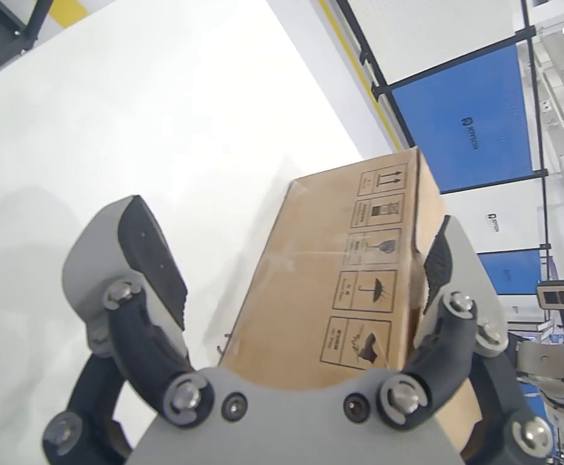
depth to the point at (383, 232) (meters):
0.240
depth at the point at (362, 80) (meters):
2.196
camera depth of the point at (234, 121) (meters):
0.311
